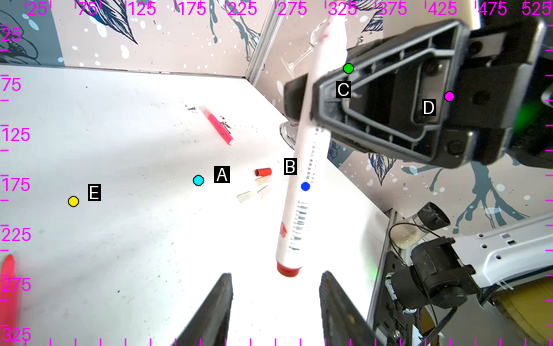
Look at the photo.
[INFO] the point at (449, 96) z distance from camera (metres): 0.102
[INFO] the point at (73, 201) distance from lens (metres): 0.251
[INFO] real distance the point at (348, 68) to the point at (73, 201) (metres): 0.346
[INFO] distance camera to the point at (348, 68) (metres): 0.083
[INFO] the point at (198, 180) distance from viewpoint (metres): 0.365
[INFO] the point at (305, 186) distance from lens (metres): 0.090
